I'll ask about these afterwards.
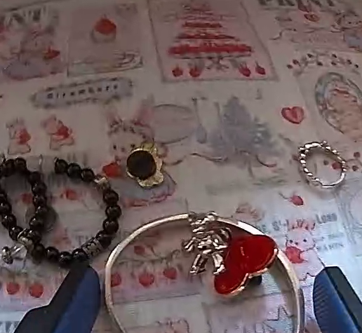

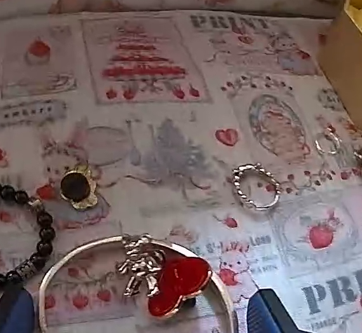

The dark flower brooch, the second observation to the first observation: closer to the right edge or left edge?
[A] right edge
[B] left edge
[A] right edge
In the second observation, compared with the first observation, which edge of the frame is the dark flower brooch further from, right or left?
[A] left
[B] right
[B] right
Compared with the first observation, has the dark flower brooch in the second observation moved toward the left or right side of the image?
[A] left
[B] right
[A] left
